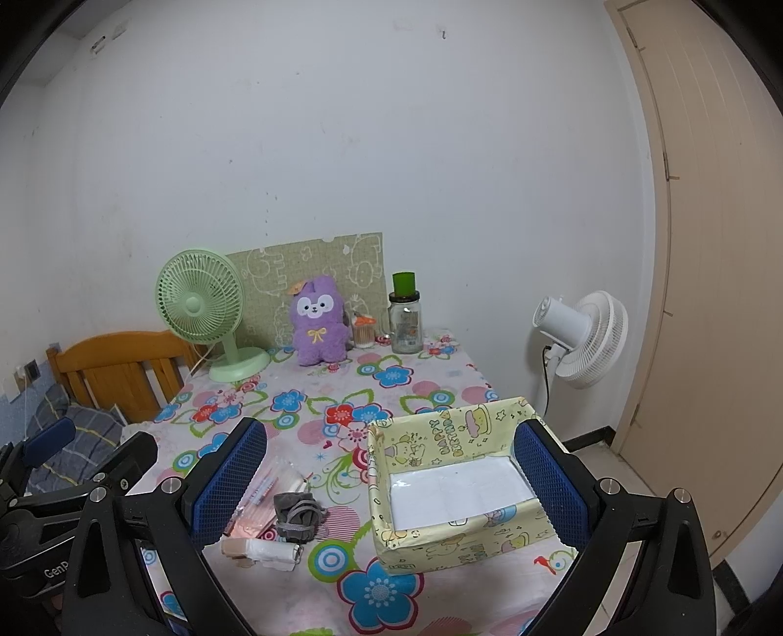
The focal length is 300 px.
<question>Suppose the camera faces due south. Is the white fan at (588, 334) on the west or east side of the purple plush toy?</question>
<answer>West</answer>
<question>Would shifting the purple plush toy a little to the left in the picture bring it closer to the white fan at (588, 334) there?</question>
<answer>No</answer>
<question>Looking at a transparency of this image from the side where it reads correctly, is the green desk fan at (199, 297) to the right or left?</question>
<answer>Left</answer>
